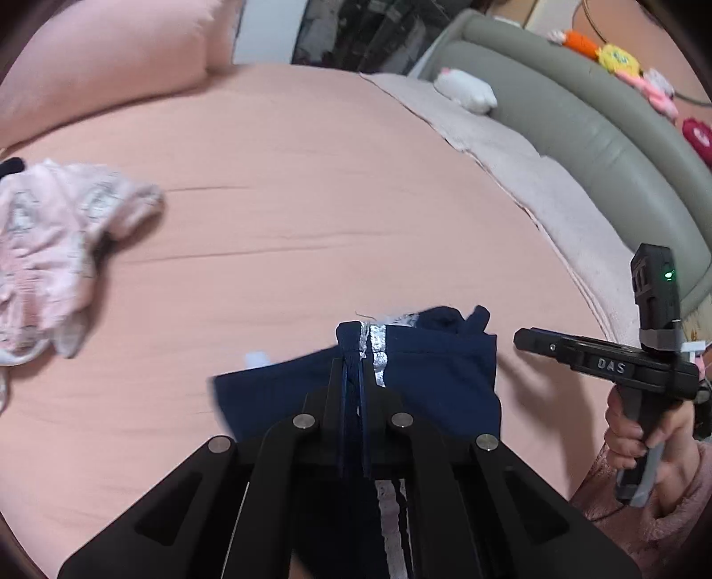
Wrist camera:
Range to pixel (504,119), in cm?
Around 79.1 centimetres.

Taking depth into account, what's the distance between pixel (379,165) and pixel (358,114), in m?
Around 0.250 metres.

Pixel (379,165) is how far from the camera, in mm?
Around 389 millimetres.

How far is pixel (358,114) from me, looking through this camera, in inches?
Around 20.6 inches.

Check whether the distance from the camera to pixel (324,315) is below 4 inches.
No.

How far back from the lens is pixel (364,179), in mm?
Around 349 millimetres.

